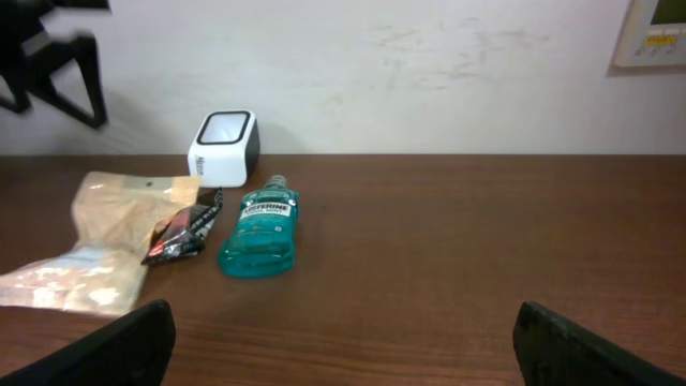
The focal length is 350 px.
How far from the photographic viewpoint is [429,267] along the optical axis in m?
0.361

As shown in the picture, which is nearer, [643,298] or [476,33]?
[643,298]

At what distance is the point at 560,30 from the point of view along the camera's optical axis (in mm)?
509

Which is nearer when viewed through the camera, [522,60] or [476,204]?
[476,204]

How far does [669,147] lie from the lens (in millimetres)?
572

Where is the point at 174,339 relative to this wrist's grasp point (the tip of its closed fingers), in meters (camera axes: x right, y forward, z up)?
(-0.047, 0.003, -0.007)

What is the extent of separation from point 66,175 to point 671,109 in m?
1.026

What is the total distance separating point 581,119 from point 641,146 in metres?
0.117

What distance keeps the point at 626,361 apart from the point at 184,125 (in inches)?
27.71

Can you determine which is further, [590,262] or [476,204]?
[476,204]

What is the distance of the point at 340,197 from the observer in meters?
0.500

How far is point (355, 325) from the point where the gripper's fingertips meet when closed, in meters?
0.222

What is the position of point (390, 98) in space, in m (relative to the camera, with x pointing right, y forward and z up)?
(0.086, 0.587, 0.158)

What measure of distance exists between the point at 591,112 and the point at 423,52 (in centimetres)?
29.1

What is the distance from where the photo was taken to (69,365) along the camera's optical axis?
0.061 metres

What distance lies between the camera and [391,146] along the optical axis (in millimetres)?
629

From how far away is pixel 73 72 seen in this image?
24.71 inches

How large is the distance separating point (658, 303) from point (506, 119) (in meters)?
0.356

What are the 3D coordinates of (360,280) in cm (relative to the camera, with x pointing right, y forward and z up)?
(2.1, 34.9, -8.9)

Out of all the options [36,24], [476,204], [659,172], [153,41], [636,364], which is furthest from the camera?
[153,41]

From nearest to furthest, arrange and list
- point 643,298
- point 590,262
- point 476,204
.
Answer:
point 643,298
point 590,262
point 476,204

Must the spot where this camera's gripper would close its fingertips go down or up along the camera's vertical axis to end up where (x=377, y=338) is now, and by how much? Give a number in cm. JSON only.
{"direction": "down", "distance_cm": 8.7}

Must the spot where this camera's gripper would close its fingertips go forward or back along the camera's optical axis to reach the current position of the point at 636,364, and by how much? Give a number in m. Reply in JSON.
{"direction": "back", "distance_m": 0.034}

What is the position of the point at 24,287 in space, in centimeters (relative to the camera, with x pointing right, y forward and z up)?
(-26.8, 29.2, -8.2)

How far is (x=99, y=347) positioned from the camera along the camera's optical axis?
0.222ft

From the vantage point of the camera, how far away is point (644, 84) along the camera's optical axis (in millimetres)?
530

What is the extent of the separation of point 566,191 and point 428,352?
1.137 ft
